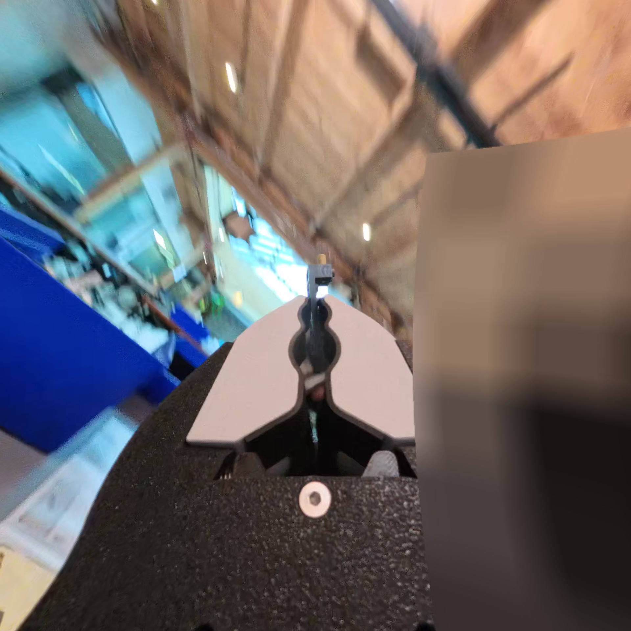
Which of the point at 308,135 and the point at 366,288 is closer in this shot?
the point at 308,135

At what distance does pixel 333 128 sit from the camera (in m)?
3.08

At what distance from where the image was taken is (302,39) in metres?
2.57

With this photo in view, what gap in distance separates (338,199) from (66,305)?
12.815 feet

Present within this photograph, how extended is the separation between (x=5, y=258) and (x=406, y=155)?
3.28m

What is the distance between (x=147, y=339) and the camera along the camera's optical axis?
216.4 centimetres

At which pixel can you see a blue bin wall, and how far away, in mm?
(68, 341), 200 mm

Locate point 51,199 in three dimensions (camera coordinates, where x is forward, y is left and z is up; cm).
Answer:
(459.5, 457.8, 201.1)

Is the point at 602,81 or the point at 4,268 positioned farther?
the point at 602,81

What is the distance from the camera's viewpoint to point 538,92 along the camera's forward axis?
186.2cm

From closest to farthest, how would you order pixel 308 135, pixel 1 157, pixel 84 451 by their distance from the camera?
pixel 84 451, pixel 308 135, pixel 1 157

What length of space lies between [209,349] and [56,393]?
1.94 m

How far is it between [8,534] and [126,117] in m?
6.16

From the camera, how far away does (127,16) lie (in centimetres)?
357.9

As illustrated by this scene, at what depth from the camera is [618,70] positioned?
1.59m

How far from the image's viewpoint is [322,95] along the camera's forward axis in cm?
288.0

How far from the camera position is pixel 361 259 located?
178.71 inches

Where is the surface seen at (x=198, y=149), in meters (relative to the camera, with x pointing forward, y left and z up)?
(4.180, 1.855, 2.623)
